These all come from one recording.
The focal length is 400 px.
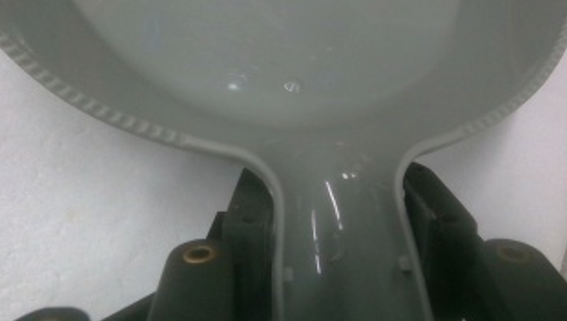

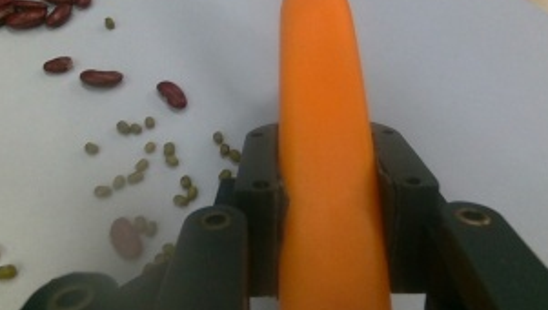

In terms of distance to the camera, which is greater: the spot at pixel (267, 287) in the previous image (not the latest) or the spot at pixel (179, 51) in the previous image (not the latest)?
spot at pixel (179, 51) in the previous image (not the latest)
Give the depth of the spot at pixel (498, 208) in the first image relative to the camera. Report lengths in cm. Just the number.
12.8
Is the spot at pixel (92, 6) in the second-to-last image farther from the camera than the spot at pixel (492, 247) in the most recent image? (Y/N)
Y.
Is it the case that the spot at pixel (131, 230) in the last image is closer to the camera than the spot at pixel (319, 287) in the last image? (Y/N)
N.
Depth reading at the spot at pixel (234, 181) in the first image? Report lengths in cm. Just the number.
9.5
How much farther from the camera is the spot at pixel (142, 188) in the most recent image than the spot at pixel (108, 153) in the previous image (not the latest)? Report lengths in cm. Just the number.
3.8
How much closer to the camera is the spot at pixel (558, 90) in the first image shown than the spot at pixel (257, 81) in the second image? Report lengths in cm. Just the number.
3.5
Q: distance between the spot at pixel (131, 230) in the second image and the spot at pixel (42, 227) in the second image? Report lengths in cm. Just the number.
3.0
